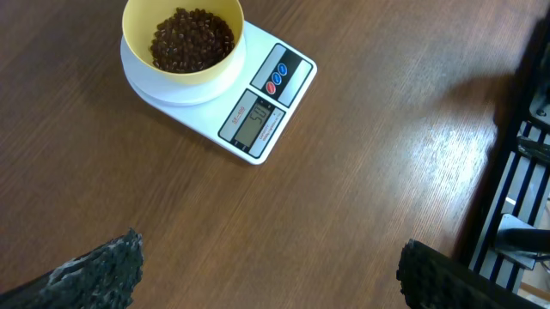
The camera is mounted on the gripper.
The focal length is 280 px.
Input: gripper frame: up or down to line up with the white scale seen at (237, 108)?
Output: Down.
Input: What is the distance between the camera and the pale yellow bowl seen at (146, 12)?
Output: Roughly 0.297 m.
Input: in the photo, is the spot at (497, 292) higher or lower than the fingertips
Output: Lower.
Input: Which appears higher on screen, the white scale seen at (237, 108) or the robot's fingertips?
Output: The white scale seen at (237, 108).
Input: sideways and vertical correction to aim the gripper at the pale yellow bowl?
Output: Left 0.138 m, up 0.079 m.
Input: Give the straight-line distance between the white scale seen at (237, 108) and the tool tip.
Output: Roughly 0.252 m.
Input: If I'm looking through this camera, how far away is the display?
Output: Roughly 0.331 m.
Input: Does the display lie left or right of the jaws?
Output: Left.
